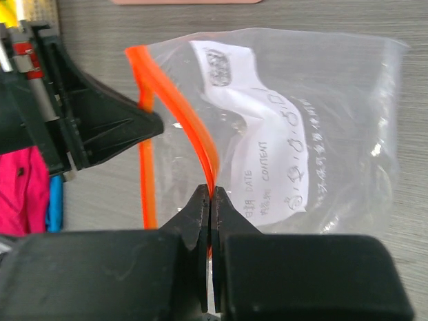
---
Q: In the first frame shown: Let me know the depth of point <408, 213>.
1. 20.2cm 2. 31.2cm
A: 2.
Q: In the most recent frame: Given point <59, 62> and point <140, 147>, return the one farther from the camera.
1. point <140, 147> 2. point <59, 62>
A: 1.
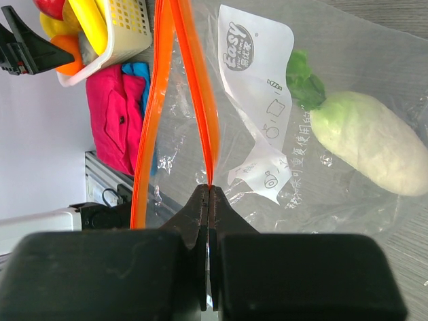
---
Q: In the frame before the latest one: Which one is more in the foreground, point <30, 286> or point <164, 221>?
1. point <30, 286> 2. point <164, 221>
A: 1.
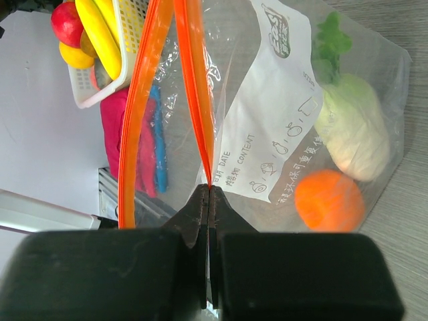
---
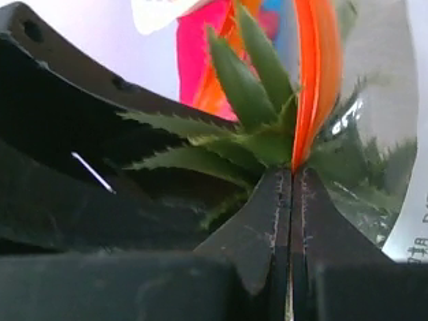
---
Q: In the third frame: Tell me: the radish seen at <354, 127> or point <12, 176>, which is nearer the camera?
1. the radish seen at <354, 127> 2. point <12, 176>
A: 1.
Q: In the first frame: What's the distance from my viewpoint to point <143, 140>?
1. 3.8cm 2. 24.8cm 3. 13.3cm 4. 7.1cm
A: 2.
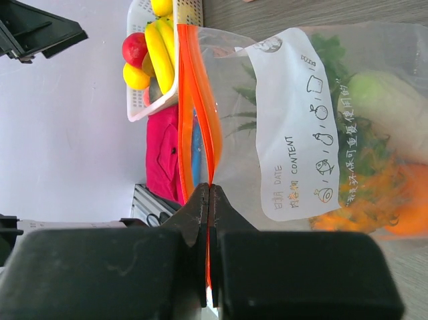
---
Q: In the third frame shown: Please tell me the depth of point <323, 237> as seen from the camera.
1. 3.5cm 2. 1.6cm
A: 1.
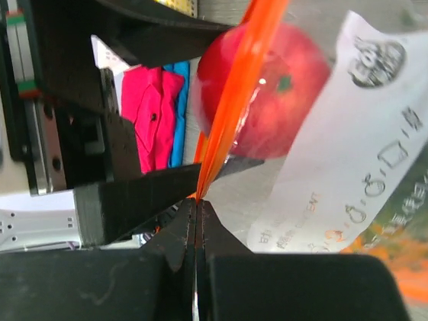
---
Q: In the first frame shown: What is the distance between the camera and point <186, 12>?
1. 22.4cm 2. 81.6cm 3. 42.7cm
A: 3.
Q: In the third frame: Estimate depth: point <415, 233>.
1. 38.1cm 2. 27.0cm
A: 2.
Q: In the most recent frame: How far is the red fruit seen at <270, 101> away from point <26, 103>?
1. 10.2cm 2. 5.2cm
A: 1.
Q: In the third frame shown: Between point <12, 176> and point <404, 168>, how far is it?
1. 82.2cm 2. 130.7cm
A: 1.
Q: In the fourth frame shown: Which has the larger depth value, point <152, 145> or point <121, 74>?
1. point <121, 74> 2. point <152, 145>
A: 1.
